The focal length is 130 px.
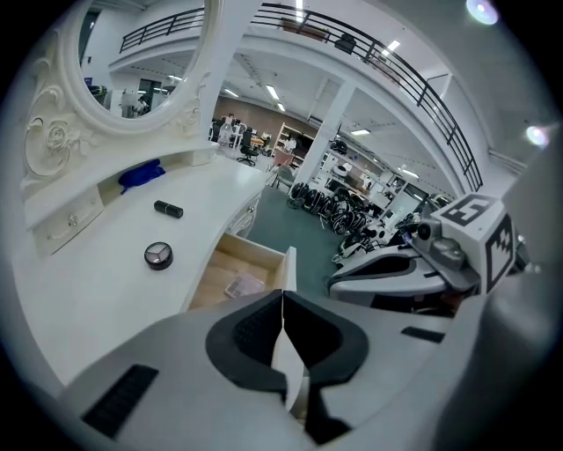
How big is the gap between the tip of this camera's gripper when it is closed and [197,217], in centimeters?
29.5

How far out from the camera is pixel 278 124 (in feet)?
13.779

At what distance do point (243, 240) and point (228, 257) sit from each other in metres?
0.085

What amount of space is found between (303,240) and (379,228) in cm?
192.3

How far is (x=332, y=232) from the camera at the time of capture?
7.264 feet

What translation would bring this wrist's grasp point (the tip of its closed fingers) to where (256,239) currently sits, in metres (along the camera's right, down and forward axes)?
(-0.268, 0.095, 1.322)

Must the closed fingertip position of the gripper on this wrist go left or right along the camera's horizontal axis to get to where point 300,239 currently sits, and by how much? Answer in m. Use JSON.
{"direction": "right", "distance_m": 0.259}

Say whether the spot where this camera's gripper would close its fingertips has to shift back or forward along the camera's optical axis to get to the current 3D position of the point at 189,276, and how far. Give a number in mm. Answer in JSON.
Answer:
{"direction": "forward", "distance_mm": 84}

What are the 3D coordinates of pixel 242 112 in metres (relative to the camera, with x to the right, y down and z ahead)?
(-1.445, -4.330, 4.067)

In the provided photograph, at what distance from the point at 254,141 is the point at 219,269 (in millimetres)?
4969

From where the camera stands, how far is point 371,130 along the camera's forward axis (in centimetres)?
285.9

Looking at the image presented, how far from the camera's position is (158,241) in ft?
0.680

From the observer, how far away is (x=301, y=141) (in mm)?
4160

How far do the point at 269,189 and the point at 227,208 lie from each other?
7.762 ft

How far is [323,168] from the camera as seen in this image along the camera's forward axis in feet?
8.214

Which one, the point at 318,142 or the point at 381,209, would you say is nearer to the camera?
the point at 318,142

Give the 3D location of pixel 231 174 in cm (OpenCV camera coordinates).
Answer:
(-22.1, -23.2, 56.6)

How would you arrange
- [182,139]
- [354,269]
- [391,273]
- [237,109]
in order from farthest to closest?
[237,109] → [182,139] → [354,269] → [391,273]

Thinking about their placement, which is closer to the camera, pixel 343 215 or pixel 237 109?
pixel 343 215

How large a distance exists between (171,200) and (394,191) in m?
3.673

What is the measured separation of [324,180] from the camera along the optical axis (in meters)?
2.963

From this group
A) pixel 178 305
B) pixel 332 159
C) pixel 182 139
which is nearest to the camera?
pixel 178 305

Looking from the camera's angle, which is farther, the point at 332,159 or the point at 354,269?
the point at 332,159

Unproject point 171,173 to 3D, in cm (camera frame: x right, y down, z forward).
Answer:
(-40.2, -19.0, 39.1)

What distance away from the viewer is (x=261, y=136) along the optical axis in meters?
4.419

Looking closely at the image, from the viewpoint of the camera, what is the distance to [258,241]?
1407 mm

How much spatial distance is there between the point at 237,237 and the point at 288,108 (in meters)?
5.610
